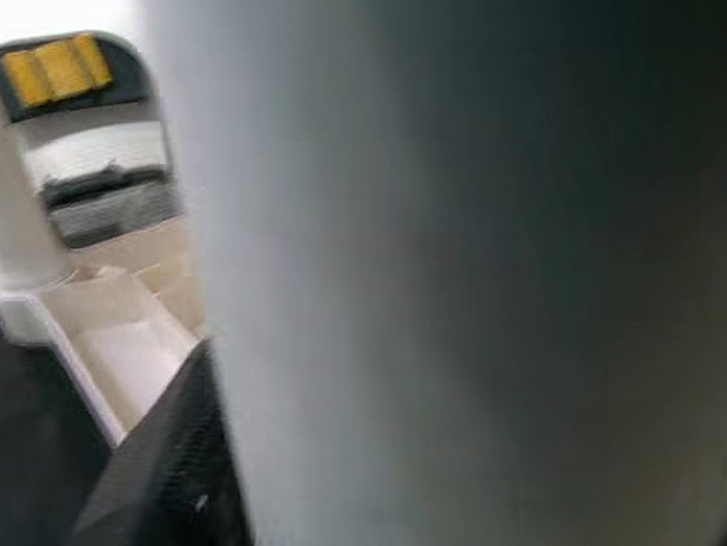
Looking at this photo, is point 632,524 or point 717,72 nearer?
point 717,72

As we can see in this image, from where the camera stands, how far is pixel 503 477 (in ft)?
0.185

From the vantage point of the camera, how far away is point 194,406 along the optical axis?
0.222 feet

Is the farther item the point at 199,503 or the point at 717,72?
the point at 199,503

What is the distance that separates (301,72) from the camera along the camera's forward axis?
0.199 feet

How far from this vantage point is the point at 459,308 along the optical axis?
5.0 centimetres

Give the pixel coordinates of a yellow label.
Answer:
(61,68)

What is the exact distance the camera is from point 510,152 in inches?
1.72

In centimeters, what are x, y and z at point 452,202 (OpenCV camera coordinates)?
(0.7, -0.6, 4.6)

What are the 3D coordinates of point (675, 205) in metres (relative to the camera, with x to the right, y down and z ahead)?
(0.024, -0.005, 0.045)

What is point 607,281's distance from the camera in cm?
4.7

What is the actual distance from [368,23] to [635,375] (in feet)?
0.125

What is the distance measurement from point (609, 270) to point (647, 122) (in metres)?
0.012

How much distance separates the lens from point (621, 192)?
4.4 centimetres

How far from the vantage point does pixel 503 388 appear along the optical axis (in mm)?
52

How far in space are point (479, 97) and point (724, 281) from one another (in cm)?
2.7

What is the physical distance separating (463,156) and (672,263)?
1.9 centimetres
